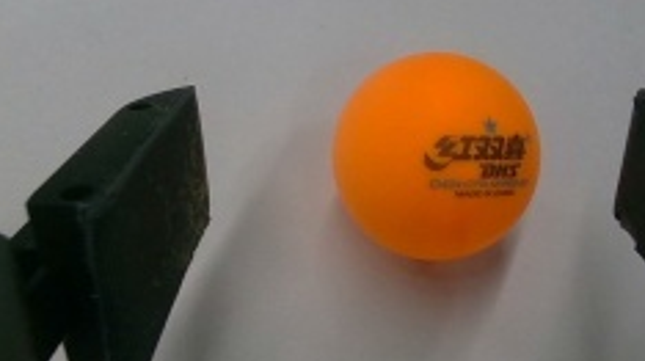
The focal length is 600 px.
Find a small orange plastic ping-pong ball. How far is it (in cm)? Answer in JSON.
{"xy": [436, 144], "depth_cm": 9.8}
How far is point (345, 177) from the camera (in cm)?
10.9
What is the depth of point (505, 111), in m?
0.102
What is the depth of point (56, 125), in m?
0.130
